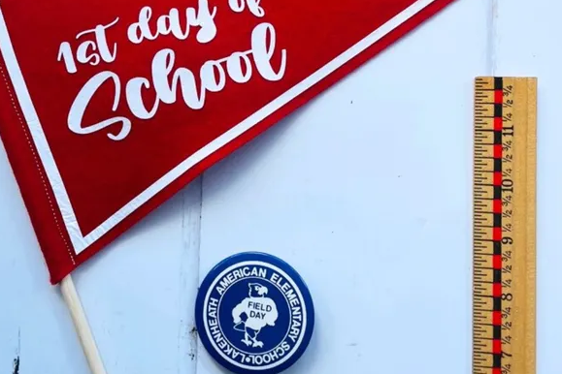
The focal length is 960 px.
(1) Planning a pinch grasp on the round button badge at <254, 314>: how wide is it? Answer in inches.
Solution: 2.2in
